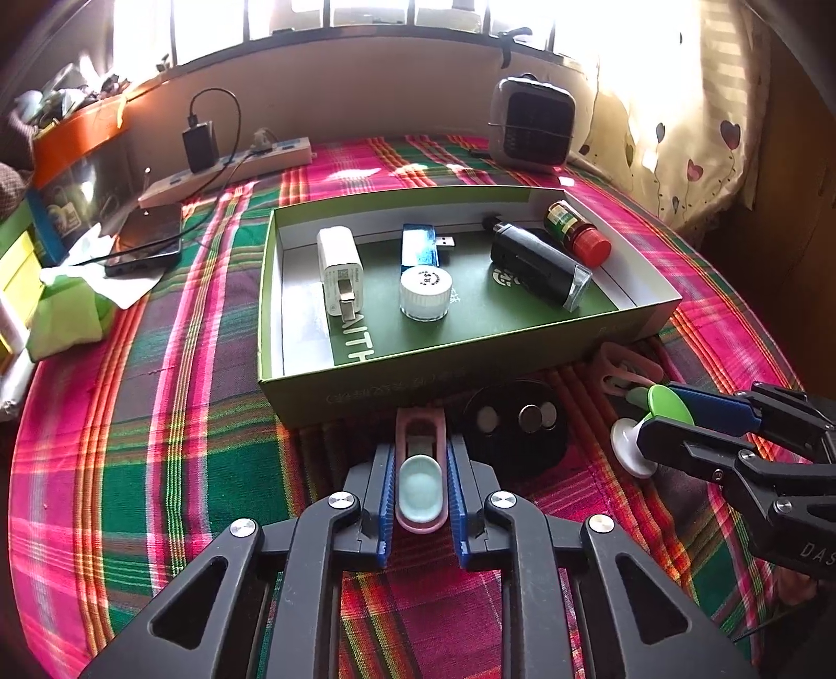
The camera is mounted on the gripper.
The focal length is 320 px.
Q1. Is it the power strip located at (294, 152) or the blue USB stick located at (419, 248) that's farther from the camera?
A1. The power strip.

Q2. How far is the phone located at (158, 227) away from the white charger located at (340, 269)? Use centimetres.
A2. 24.7 cm.

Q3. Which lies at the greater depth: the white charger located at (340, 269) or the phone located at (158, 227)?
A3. The phone.

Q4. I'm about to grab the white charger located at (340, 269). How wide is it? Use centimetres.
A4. 2.1 cm.

